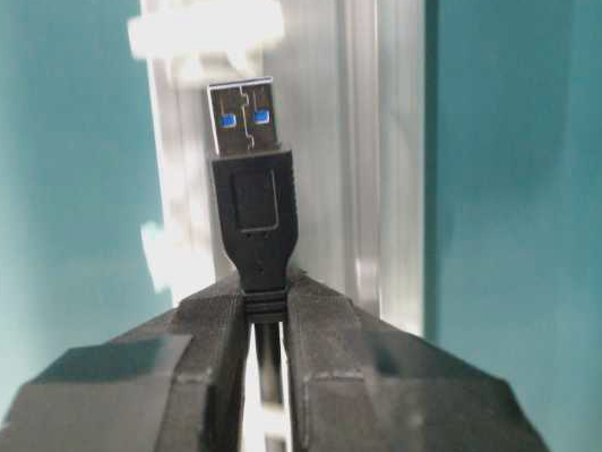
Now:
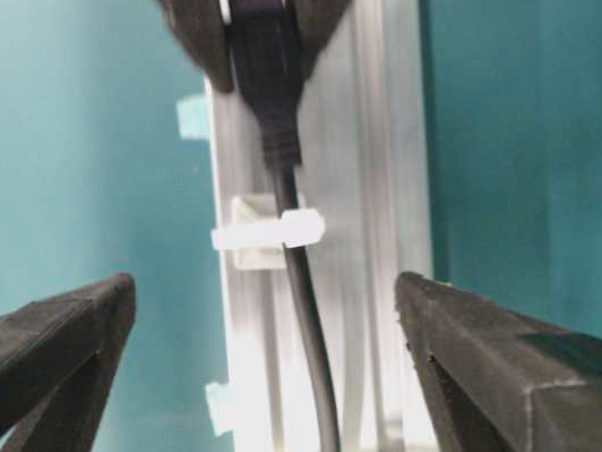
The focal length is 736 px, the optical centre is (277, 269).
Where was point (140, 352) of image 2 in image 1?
[57, 189]
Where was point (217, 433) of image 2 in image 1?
[156, 286]
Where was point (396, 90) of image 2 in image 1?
out of view
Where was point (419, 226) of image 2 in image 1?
[412, 32]
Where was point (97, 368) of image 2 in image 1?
on the gripper
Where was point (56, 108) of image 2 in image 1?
out of view
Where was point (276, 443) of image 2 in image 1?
hidden
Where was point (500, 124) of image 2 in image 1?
out of view
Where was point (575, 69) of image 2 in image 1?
out of view
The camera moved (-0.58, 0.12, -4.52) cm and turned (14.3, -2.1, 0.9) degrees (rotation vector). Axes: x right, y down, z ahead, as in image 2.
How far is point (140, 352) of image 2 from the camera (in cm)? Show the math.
In image 1: (57, 189)
Lens distortion: small
Without the rotation = (57, 189) rotated by (-14.3, 2.1, -0.9) degrees = (85, 377)
Parallax in x = 85 − 140 = -55 px
Pixels from centre = 85 − 277 = -192 px
Depth = (focal length × move right − pixels from centre × move ahead) ÷ parallax = (736 × (-0.58) − (-192) × (-4.52)) ÷ (-55) = (-426.88 − 867.84) ÷ (-55) = -1294.72 ÷ (-55) = 23.5 cm
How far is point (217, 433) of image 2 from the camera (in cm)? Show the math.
In image 1: (156, 286)
Lens distortion: small
Without the rotation = (156, 286) rotated by (-14.3, 2.1, -0.9) degrees = (181, 476)
Parallax in y = 476 − 433 = 43 px
Pixels from centre = 476 − 269 = 207 px
Depth = (focal length × move down − pixels from centre × move ahead) ÷ parallax = (736 × 0.12 − 207 × (-4.52)) ÷ 43 = (88.32 − (-935.64)) ÷ 43 = 1023.96 ÷ 43 = 23.8 cm
